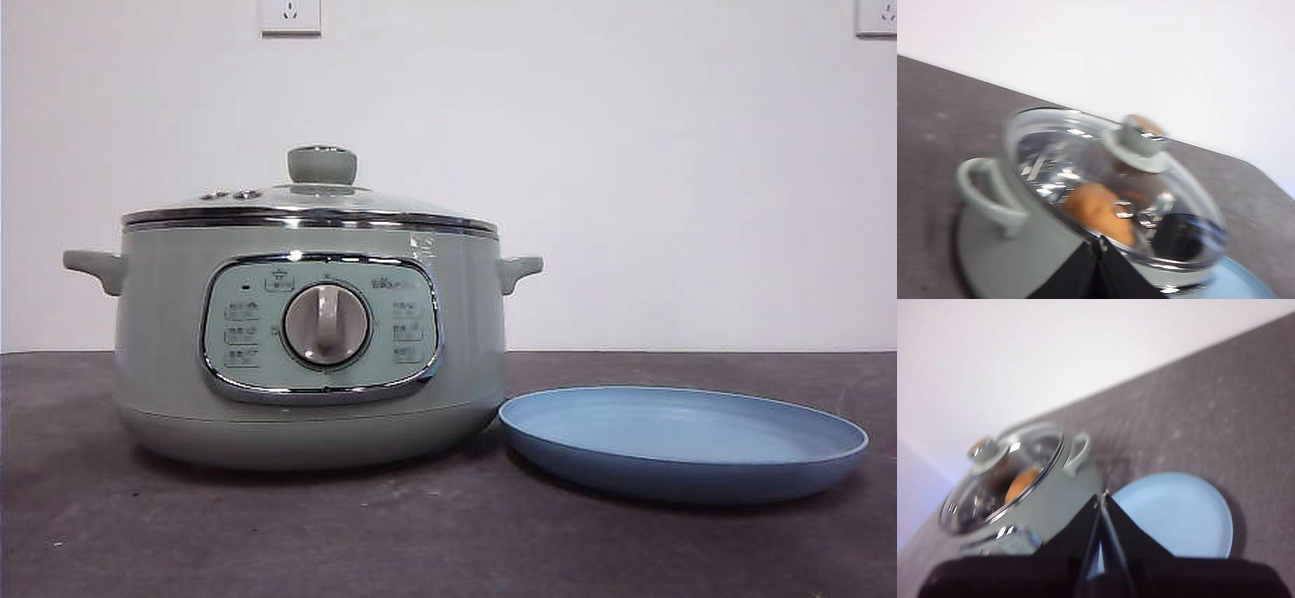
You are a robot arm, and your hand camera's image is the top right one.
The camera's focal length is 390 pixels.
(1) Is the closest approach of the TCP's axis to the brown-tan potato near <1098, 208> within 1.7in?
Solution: no
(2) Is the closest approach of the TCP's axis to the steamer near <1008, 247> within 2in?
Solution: no
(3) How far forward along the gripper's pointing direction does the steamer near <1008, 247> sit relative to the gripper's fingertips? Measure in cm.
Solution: 14.5cm
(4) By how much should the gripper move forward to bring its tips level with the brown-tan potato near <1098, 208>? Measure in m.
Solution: 0.238m
